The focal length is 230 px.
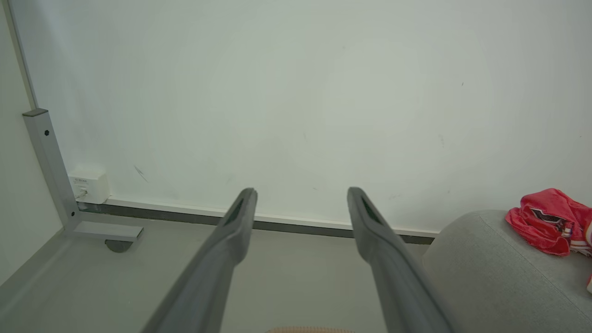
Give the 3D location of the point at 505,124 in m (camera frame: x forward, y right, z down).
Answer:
(0.683, 0.664, -0.165)

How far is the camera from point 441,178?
0.773m

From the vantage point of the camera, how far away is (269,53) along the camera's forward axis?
54.9 cm

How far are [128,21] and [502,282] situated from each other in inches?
39.05

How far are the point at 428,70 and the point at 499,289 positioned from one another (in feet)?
1.784

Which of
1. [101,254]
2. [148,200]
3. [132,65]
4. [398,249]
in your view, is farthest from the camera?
[148,200]

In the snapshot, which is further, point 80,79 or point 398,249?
point 80,79

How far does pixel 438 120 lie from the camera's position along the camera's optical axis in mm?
663

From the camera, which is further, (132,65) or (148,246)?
(148,246)

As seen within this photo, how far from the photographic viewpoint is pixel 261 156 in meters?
0.680

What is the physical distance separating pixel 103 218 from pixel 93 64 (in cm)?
46.2

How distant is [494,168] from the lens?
0.765 metres

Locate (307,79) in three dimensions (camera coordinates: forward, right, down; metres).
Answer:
(0.585, 0.031, -0.253)

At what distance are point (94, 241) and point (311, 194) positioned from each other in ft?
2.203

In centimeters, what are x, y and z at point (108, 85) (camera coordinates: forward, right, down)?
(55.2, -47.7, -23.3)

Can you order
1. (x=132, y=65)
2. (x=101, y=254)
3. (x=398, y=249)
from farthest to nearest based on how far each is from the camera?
(x=101, y=254) > (x=132, y=65) > (x=398, y=249)

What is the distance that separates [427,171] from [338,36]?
1.692 feet

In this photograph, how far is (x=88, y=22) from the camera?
1.590 ft

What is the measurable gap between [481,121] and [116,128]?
1072mm

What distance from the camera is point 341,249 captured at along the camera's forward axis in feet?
2.689

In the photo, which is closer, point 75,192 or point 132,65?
point 132,65

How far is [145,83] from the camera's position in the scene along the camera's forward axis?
0.557 m

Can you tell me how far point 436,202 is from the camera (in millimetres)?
826
